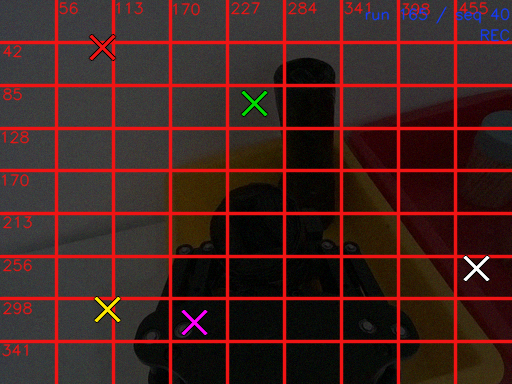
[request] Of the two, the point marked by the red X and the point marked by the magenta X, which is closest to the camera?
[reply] The nearer one is the point marked by the magenta X.
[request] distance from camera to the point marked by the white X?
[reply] Close to 28 centimetres.
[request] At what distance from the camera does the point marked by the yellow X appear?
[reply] Looks like 32 centimetres.
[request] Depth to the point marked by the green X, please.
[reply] Roughly 31 centimetres.
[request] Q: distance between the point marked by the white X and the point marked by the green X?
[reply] Close to 25 centimetres.
